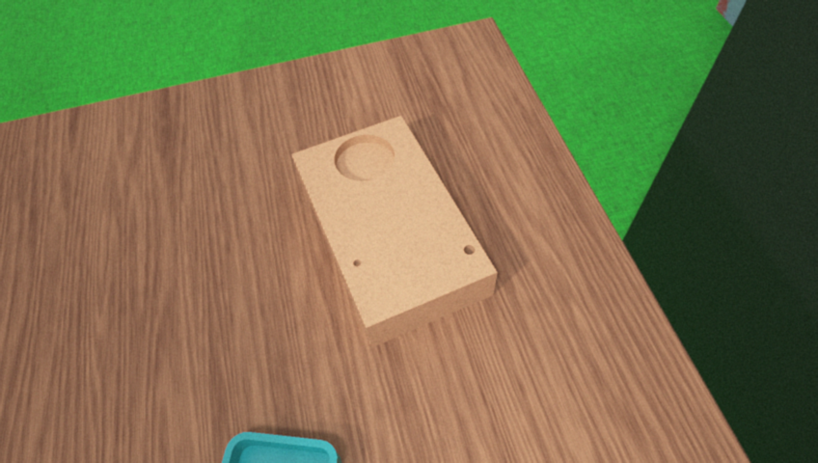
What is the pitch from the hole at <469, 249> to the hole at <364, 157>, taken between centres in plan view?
about 0.118 meters

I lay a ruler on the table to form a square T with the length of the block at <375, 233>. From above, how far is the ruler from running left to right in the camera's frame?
about 20°

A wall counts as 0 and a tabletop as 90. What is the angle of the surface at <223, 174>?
about 90°

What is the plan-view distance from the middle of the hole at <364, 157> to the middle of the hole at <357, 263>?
about 0.097 meters

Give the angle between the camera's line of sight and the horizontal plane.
about 57°

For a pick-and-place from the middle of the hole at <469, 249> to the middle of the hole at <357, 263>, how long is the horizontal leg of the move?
about 0.079 meters

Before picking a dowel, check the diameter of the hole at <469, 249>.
about 0.008 meters

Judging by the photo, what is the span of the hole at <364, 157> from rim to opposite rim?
about 0.048 meters

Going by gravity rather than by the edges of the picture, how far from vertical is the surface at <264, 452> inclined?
about 90°

